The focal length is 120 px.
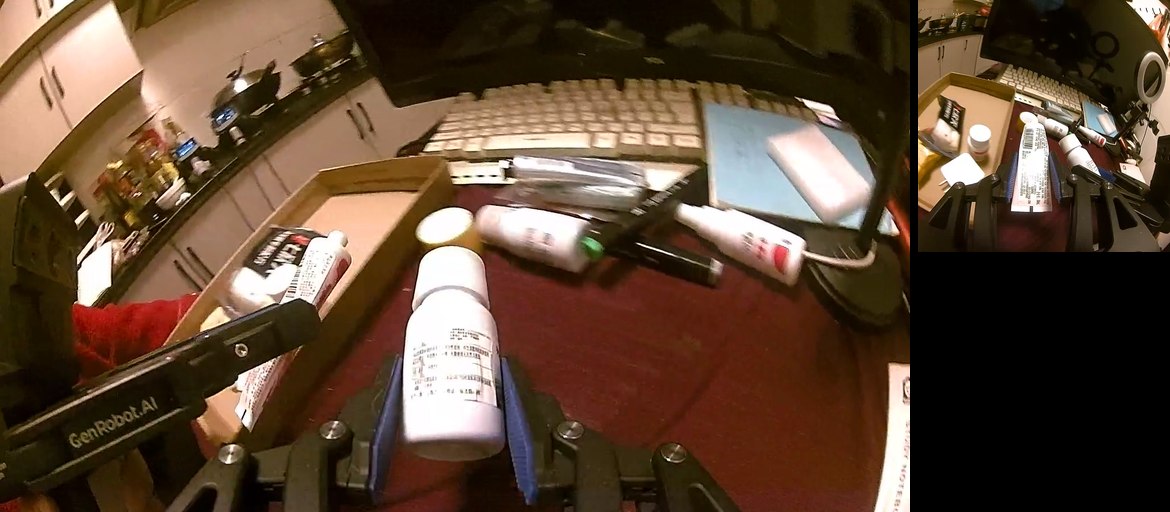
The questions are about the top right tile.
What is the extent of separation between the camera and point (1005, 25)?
26.4cm

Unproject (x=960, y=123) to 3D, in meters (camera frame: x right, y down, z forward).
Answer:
(-0.135, -0.005, 0.159)

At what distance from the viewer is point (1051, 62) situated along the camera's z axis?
37.7 cm

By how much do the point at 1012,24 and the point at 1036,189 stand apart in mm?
419

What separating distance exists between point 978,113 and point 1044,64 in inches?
11.07

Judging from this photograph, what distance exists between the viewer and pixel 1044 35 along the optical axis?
301mm

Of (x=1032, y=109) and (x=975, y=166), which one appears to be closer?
(x=975, y=166)

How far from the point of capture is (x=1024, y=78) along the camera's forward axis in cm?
36.3

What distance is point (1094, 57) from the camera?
0.351 m

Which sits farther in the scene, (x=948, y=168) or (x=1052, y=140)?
(x=1052, y=140)

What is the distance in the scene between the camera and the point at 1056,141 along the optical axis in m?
0.278

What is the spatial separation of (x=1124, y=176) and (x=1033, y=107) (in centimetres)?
27.9

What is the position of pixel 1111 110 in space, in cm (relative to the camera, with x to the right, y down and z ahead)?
(31.1, -6.9, 48.7)

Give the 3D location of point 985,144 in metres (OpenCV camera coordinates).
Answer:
(-0.074, 0.023, 0.139)

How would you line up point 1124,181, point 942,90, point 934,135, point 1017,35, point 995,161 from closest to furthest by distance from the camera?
point 934,135, point 1124,181, point 995,161, point 942,90, point 1017,35

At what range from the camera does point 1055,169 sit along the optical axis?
0.303ft

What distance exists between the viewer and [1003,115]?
0.262 m

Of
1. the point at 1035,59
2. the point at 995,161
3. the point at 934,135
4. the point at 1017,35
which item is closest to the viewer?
the point at 934,135

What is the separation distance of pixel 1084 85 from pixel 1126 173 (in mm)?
361

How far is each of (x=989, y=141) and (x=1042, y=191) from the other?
0.308ft

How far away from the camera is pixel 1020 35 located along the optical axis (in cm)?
29.9

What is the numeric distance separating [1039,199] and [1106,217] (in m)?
0.063

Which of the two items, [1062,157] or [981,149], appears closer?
[981,149]
